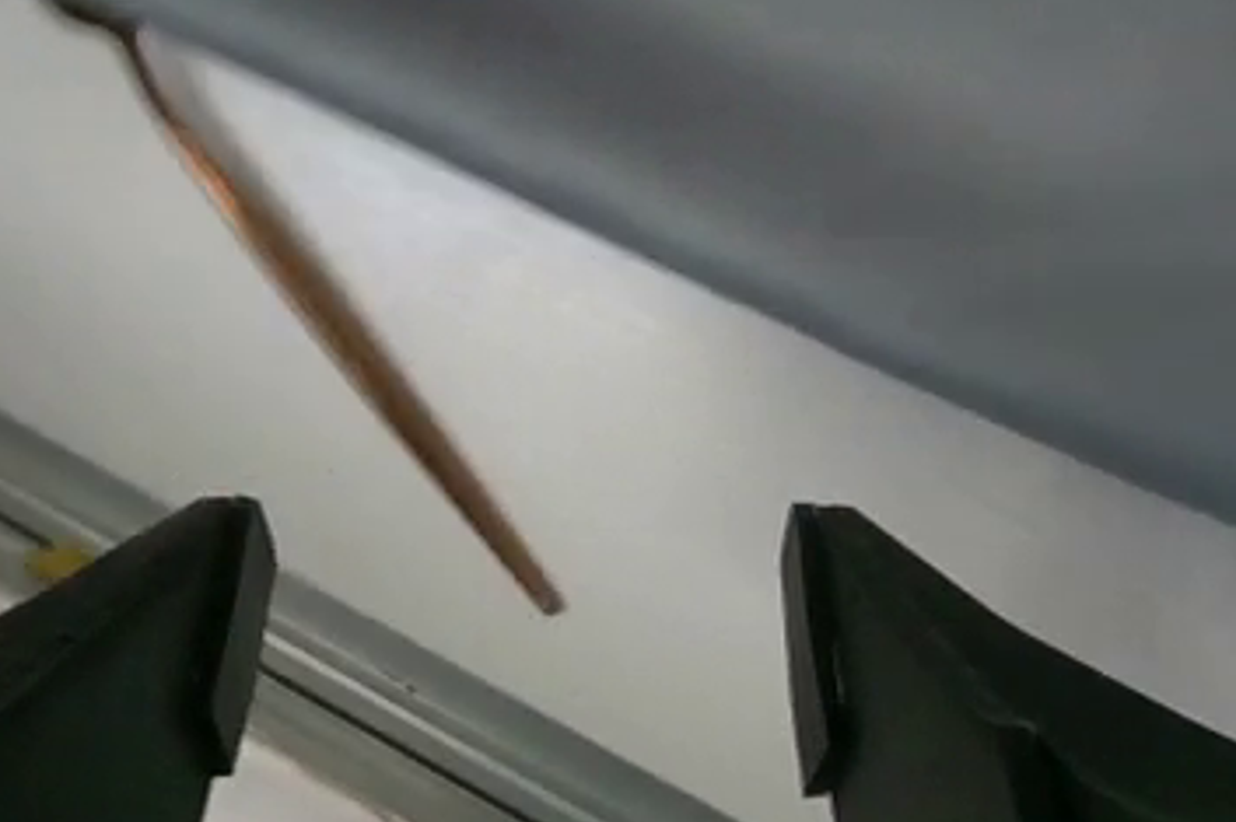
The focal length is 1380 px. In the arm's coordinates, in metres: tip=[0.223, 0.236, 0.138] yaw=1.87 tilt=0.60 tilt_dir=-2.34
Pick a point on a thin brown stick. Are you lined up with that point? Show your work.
Thin brown stick: pixel (334, 316)
Spot straight below the gripper: (754, 242)
Offset right in the image ≈ -0.091 m
Offset up in the image ≈ -0.025 m
Image right, in the arm's axes = (cos(yaw), sin(yaw)) = (cos(1.87), sin(1.87)) = (-0.295, 0.956)
Image up, in the arm's axes = (-sin(yaw), cos(yaw)) = (-0.956, -0.295)
Move = offset right × image right + offset up × image up = -0.091 × (-0.295, 0.956) + (-0.025) × (-0.956, -0.295) = (0.051, -0.080) m
Target = tip + move = (0.223, 0.236) + (0.051, -0.080) = (0.274, 0.156) m
Distance to move = √(0.051² + (-0.080)²) = 0.095 m
Lined up (within 0.02 m)? 0.095 ≥ 0.02, so no
